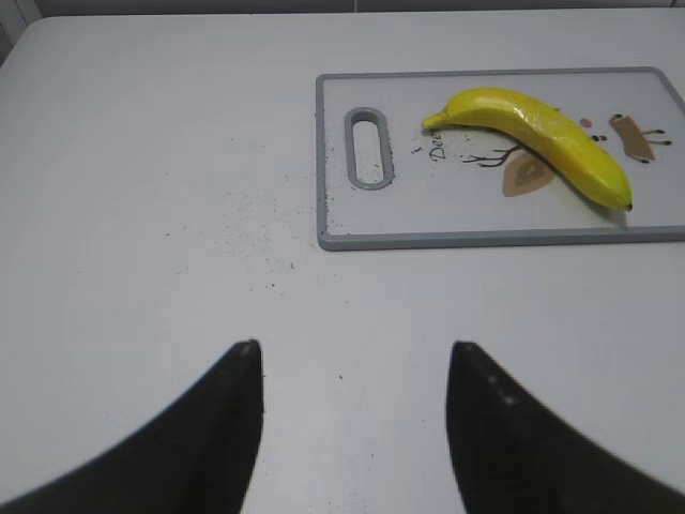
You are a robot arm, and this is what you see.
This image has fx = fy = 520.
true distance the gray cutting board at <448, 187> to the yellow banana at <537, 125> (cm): 9.2
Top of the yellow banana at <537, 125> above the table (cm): 3.6
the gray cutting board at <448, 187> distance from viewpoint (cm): 44.6
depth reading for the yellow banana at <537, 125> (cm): 44.8
